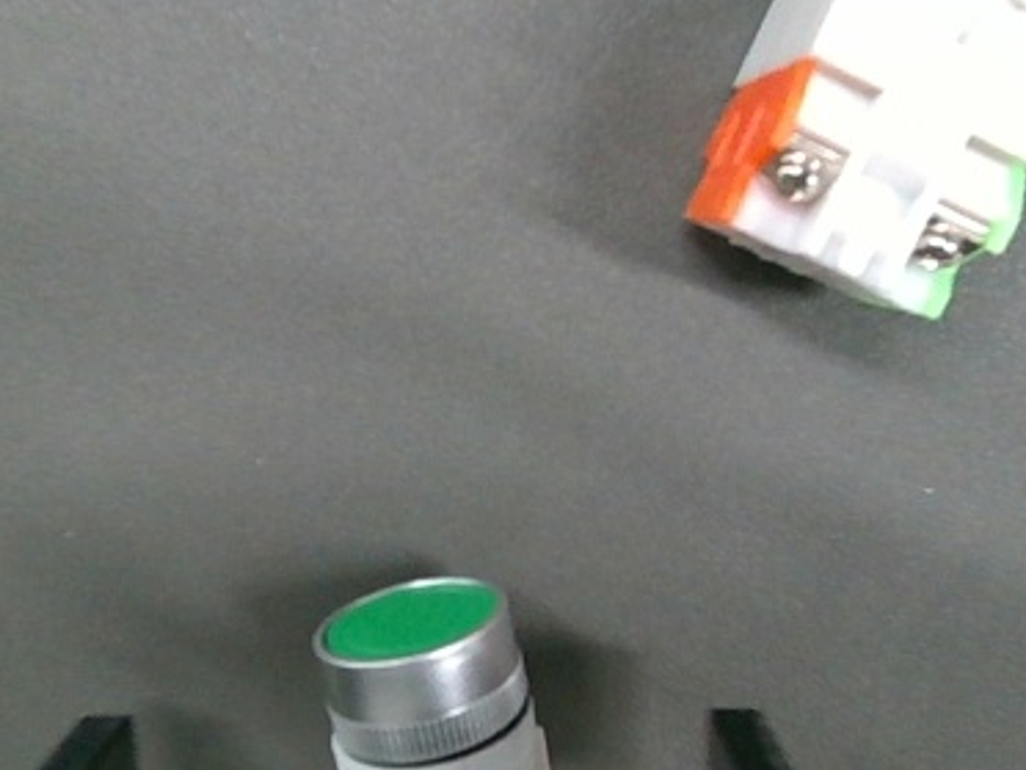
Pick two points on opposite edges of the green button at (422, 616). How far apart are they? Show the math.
Real size ≈ 2.4 cm
Endpoints: (328, 640), (501, 597)
Size in pixels = √((501 − 328)² + (640 − 597)²) = 178 px
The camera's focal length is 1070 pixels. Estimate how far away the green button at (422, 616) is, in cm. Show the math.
Depth = focal length × real size / size in pixels = 1070 × 2.4 / 178 = 14.4 cm
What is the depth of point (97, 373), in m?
0.16
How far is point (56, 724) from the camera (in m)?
0.17
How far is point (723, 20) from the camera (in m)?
0.15
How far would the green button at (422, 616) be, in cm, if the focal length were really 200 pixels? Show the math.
Depth = focal length × real size / size in pixels = 200 × 2.4 / 178 = 2.7 cm
